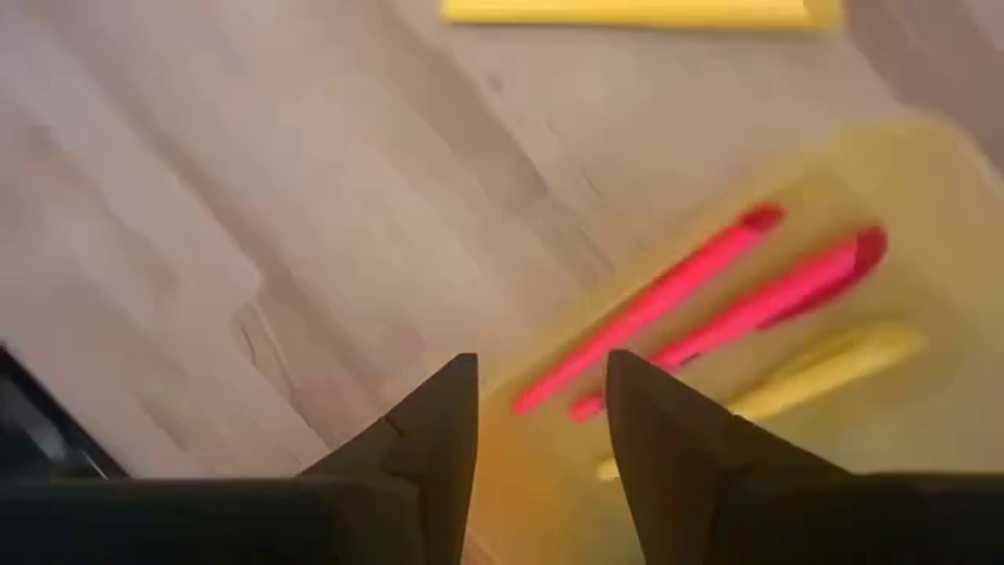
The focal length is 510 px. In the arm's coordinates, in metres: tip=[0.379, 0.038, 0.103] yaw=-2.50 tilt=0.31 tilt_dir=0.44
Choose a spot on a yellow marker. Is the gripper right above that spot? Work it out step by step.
Yellow marker: at (816, 369)
Going straight down, the gripper lands at: (602, 255)
Offset right in the image ≈ 0.086 m
Offset up in the image ≈ -0.039 m
Image right, in the arm's axes = (cos(yaw), sin(yaw)) = (cos(-2.50), sin(-2.50)) = (-0.801, -0.598)
Image up, in the arm's axes = (-sin(yaw), cos(yaw)) = (0.598, -0.801)
Move = offset right × image right + offset up × image up = 0.086 × (-0.801, -0.598) + (-0.039) × (0.598, -0.801) = (-0.092, -0.020) m
Target = tip + move = (0.379, 0.038) + (-0.092, -0.020) = (0.287, 0.018) m
Distance to move = √((-0.092)² + (-0.020)²) = 0.094 m
Lined up (within 0.02 m)? 0.094 ≥ 0.02, so no
